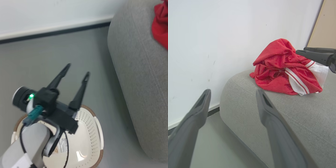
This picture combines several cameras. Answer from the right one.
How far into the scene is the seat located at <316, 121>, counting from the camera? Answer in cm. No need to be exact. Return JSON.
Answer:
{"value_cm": 35}
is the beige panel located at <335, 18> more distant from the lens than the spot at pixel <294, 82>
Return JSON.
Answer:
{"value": true}
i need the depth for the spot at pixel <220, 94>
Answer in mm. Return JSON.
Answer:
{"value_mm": 680}
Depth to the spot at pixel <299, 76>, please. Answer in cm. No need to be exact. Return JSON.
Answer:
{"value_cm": 39}
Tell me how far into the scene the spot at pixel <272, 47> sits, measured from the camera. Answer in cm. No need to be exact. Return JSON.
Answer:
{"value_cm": 41}
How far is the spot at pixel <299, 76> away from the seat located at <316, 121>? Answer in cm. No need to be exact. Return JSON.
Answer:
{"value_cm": 14}
